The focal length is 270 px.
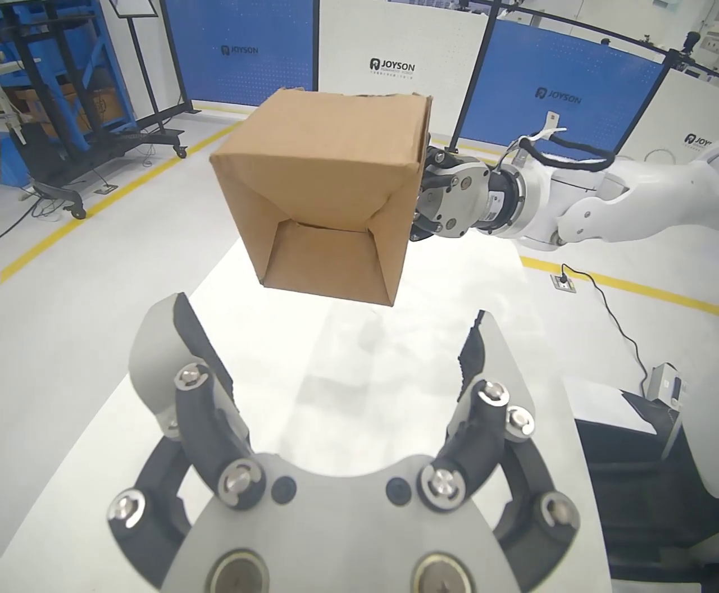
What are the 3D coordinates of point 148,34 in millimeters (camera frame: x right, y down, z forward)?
(-1810, -2471, 2219)

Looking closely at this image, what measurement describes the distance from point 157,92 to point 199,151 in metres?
1.092

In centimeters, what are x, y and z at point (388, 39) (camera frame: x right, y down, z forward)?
(37.8, -220.8, 213.6)

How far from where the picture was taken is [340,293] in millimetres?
152

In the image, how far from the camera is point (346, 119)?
0.364 ft

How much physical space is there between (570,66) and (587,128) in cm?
57.8

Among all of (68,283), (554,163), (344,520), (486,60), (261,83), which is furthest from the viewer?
(261,83)

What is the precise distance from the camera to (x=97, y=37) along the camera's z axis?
1.822 metres

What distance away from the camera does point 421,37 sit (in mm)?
2078

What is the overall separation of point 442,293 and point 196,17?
355.0 cm

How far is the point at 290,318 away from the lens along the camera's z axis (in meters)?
0.419

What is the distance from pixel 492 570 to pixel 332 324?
37.6cm

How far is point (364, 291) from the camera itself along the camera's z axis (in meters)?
0.149

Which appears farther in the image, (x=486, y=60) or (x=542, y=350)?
(x=486, y=60)

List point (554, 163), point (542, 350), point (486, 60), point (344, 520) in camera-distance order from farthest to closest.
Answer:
point (486, 60) → point (542, 350) → point (554, 163) → point (344, 520)

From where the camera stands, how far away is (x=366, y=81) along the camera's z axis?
7.918 feet

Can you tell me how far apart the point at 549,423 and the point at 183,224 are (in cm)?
182.1

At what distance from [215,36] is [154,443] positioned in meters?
3.547

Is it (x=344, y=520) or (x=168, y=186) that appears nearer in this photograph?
(x=344, y=520)

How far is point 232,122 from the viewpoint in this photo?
2.773m

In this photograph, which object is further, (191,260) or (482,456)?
(191,260)

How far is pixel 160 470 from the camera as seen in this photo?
0.237 ft

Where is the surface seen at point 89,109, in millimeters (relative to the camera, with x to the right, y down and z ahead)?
(-1804, -1362, 1726)
